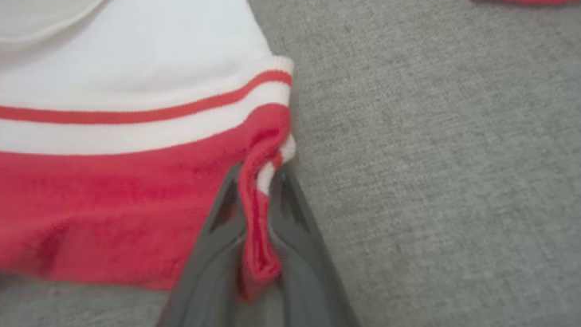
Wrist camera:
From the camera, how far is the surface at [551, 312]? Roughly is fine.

Roughly 8 cm from the viewpoint.

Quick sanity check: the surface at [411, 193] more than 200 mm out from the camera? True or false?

False.

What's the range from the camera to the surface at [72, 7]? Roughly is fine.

13 cm.

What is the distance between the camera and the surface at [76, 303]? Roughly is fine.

It's roughly 10 cm from the lens.

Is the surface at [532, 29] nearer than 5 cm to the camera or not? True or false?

False.

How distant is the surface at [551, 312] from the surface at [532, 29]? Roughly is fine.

roughly 8 cm

